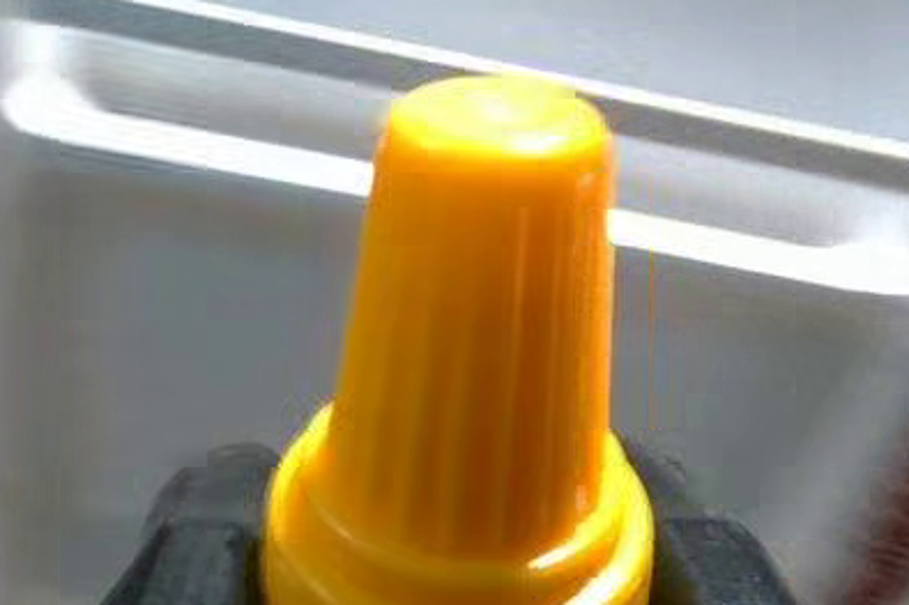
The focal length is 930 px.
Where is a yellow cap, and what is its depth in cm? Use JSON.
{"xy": [459, 550], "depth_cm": 6.0}
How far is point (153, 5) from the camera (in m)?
0.310
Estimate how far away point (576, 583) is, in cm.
6.2
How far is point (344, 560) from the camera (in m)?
0.063
